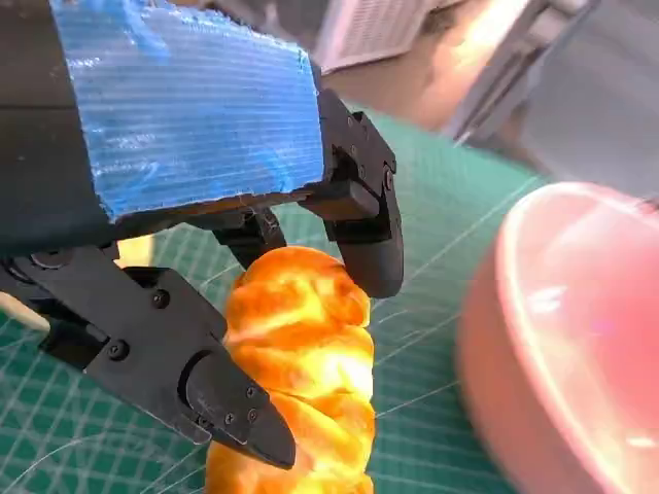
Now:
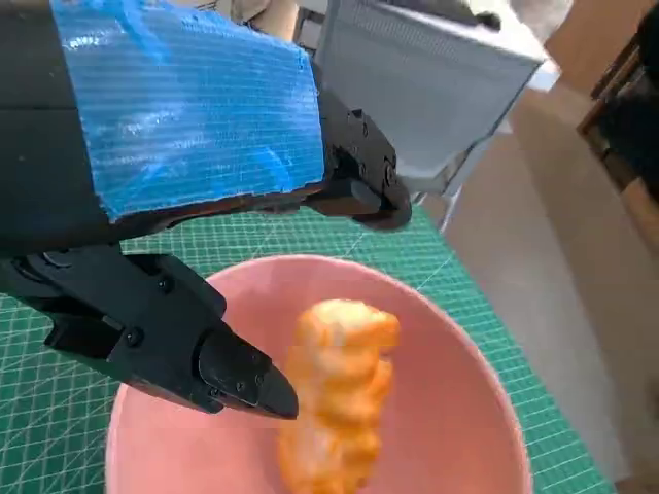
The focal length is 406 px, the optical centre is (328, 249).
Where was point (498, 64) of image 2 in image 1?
out of view
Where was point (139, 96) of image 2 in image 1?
on the gripper
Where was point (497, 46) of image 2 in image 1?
out of view
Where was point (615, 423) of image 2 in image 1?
out of view
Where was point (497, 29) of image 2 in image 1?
out of view
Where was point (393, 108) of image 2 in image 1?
[610, 120]
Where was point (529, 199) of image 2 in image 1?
out of view
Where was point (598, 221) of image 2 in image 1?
out of view
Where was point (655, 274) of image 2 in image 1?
out of view
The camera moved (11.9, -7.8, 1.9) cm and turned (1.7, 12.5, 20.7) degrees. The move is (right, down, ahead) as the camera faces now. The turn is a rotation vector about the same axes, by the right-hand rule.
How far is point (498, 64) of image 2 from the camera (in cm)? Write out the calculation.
In image 1: out of view, so can't triangulate
Estimated depth ≈ 80.2 cm
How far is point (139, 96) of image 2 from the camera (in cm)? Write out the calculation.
In image 1: it moves with the camera, so can't triangulate
Estimated depth ≈ 5.6 cm
